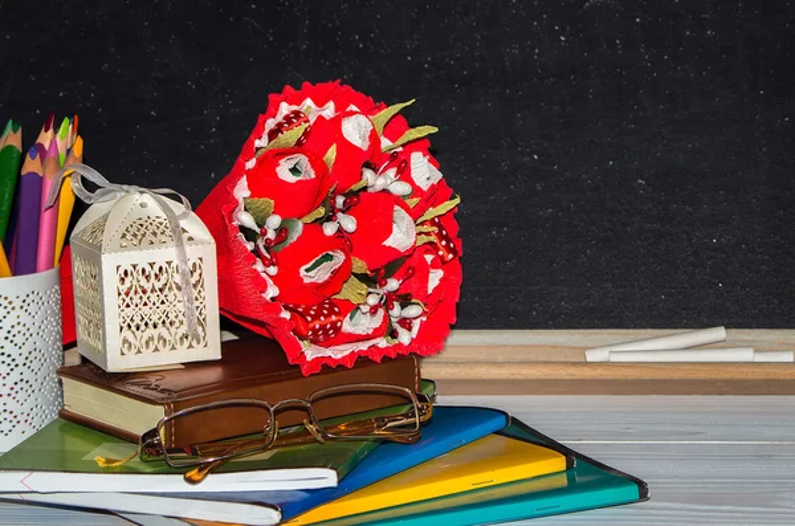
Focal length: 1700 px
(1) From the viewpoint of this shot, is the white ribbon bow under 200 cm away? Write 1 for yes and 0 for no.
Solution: 1
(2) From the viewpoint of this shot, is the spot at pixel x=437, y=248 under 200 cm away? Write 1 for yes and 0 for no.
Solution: 1
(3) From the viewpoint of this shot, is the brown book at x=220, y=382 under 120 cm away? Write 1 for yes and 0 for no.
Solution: 1
